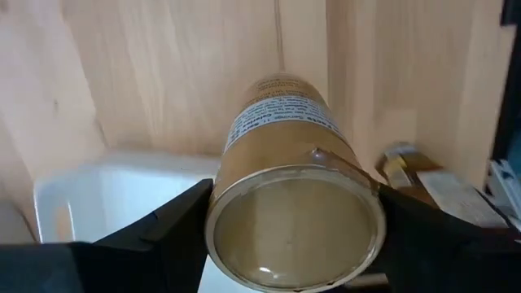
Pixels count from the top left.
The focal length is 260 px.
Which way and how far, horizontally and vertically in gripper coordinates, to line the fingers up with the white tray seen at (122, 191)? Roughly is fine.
left 17 cm, down 9 cm
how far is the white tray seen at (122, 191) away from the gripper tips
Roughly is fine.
about 25 cm
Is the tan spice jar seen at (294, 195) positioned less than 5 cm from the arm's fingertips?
yep
